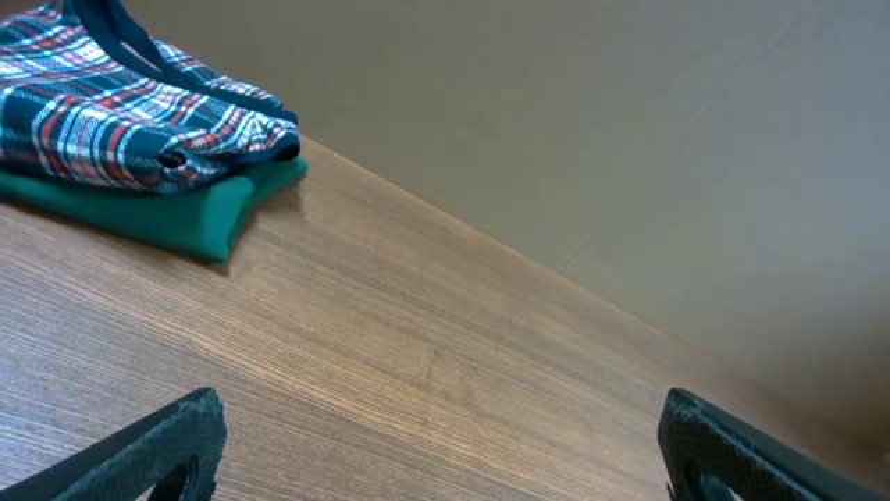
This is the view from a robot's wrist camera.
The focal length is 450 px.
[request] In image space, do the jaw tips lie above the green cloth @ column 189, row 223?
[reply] no
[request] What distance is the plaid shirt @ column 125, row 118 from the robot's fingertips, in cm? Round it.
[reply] 31
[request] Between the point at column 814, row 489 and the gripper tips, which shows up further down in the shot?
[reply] the point at column 814, row 489
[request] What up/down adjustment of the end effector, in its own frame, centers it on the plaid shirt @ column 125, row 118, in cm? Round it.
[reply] 2 up
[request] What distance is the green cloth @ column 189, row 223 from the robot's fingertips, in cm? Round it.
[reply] 29
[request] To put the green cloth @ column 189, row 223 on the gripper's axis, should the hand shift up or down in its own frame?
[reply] down
